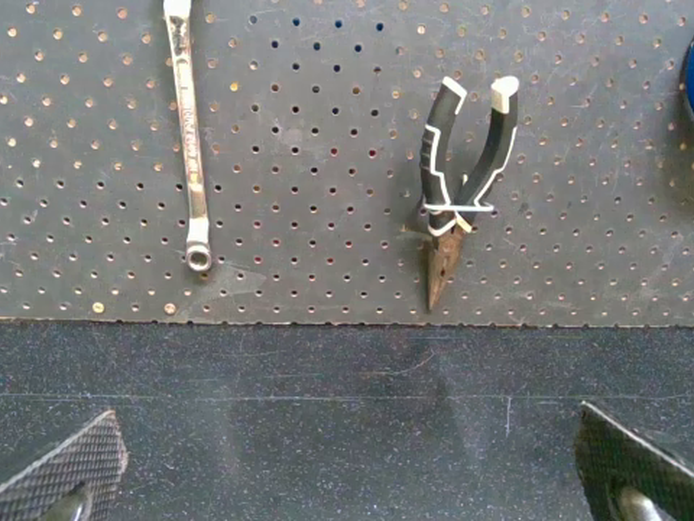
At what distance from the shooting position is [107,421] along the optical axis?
0.314 ft

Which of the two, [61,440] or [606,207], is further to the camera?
[606,207]

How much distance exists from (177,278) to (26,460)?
0.27 meters

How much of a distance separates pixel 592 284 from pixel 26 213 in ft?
1.36

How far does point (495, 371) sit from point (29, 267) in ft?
1.10

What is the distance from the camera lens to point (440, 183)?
284 mm

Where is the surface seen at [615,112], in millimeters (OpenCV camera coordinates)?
(182, -100, 319)

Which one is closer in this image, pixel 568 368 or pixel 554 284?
pixel 568 368

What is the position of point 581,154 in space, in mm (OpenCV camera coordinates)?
(164, -74, 328)

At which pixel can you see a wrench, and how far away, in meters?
(187, 130), 0.293 meters

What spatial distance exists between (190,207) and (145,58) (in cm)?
9.5

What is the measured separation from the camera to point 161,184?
0.31 metres

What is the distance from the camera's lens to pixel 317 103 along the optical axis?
302 mm

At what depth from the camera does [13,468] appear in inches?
2.85

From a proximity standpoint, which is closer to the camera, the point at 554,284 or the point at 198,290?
the point at 198,290

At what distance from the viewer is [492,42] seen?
29.8cm

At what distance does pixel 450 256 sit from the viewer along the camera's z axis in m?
0.34

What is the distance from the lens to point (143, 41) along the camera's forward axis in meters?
0.28
